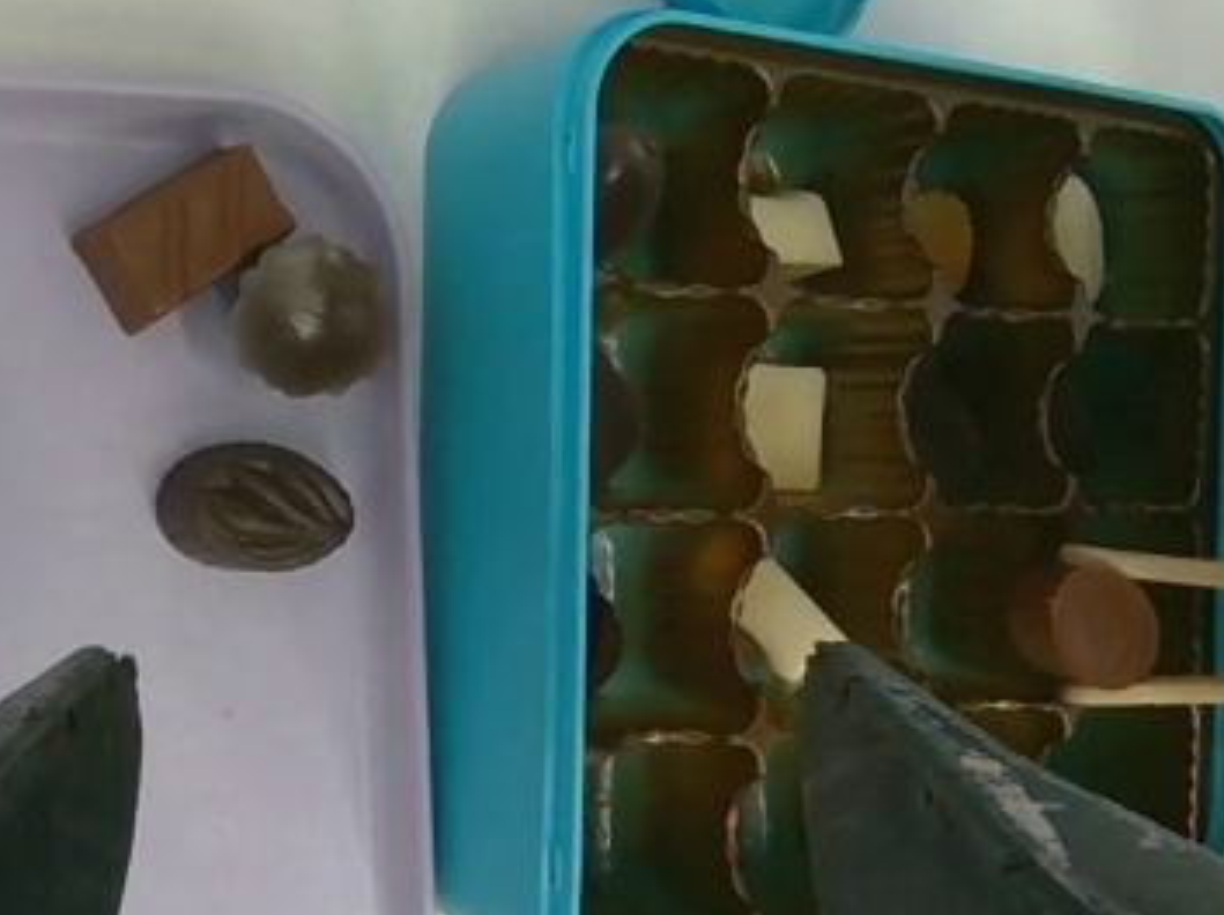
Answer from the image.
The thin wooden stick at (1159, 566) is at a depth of 316 mm.
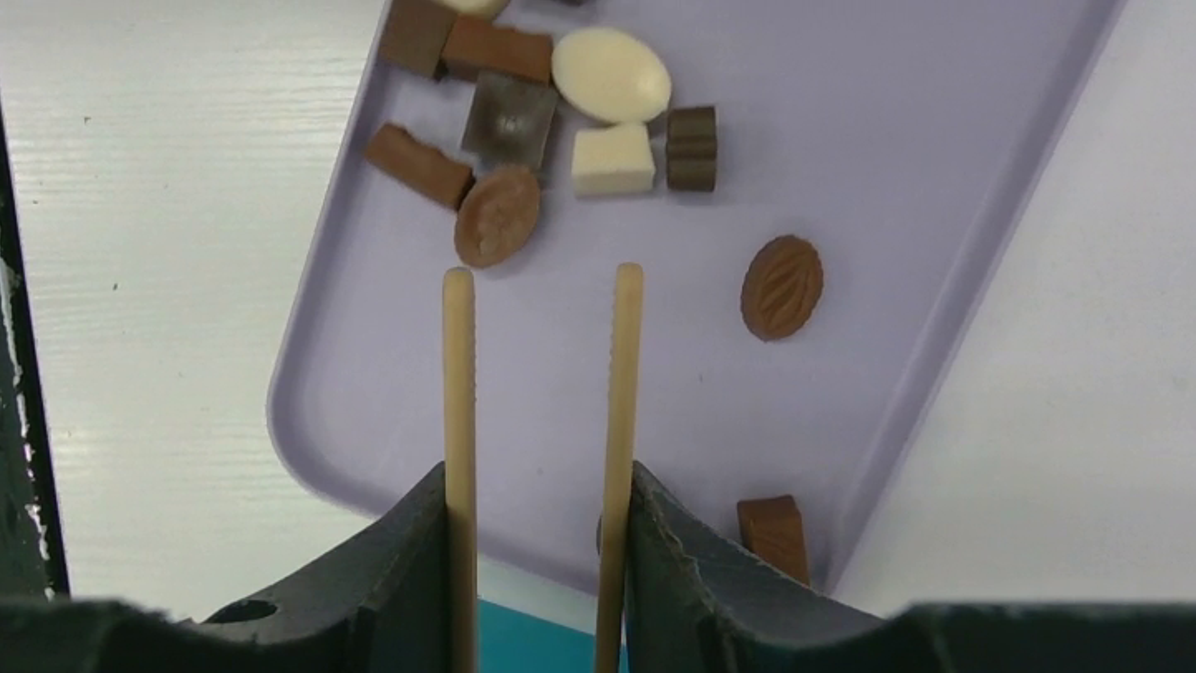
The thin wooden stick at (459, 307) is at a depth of 113 mm.
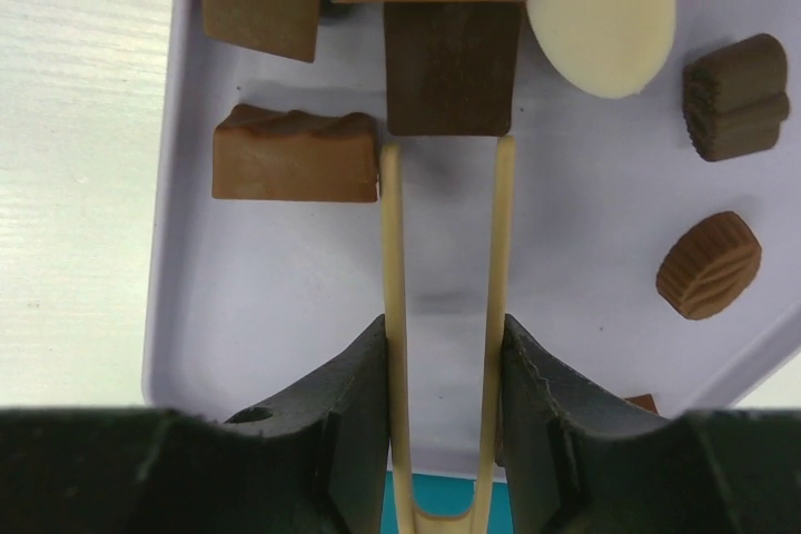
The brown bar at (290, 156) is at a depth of 102 mm.
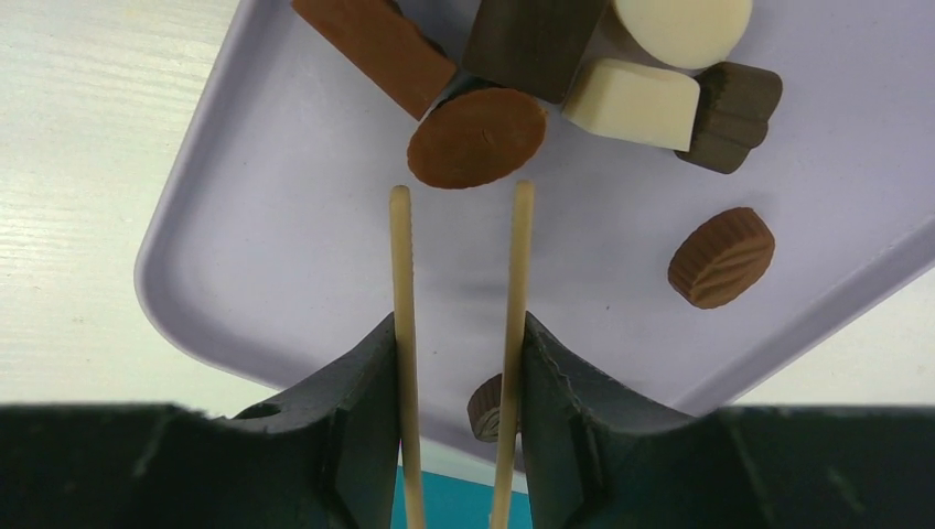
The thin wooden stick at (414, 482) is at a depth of 132 mm.
